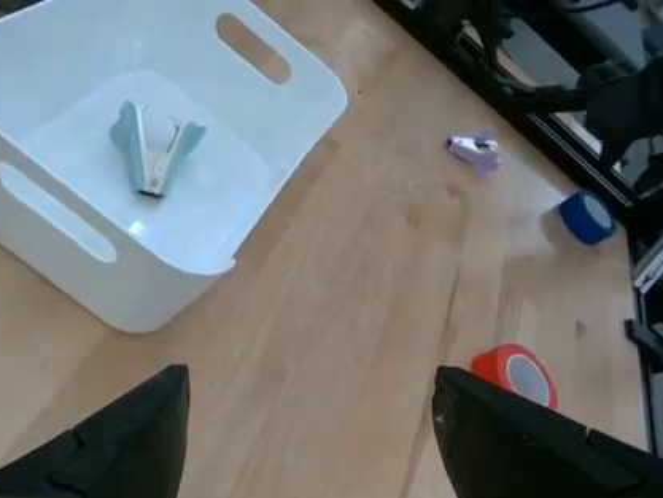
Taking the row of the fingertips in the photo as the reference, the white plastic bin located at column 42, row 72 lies above it.
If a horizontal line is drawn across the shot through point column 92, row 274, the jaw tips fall below it.
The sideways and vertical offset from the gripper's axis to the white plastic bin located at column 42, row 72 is 0.121m left and 0.072m up.
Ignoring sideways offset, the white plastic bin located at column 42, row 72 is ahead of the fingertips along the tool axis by 0.183m.
